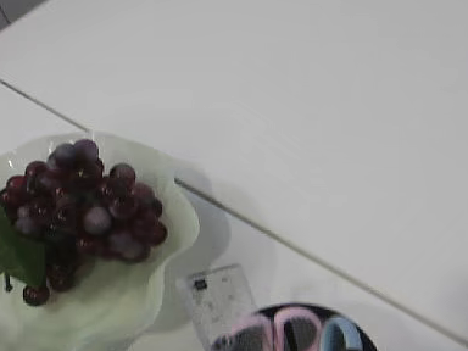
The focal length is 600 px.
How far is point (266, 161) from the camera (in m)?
0.50
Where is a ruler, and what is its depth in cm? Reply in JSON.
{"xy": [216, 296], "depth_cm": 25.6}
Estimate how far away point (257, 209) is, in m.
0.47
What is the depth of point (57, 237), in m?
0.41
